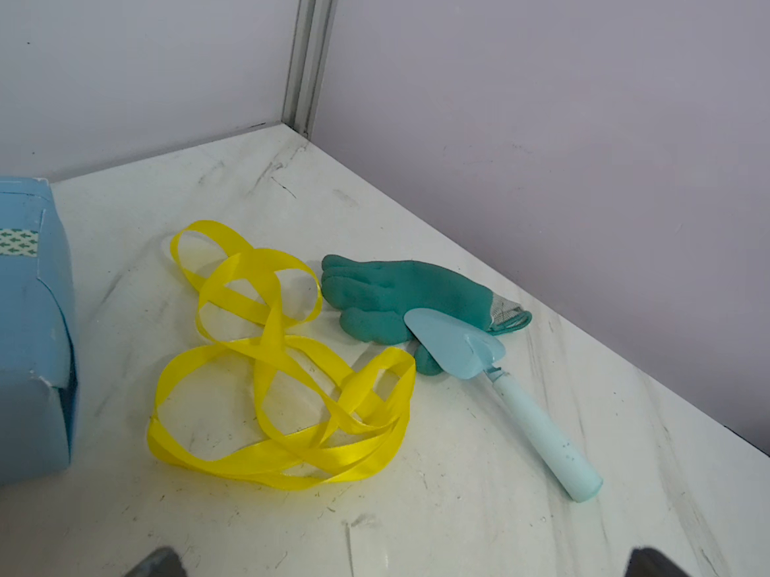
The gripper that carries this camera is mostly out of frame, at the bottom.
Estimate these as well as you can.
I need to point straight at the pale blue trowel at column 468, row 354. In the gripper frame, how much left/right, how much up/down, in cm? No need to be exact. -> 4 cm to the right, then 9 cm down
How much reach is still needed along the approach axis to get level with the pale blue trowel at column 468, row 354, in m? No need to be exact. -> 0.24 m
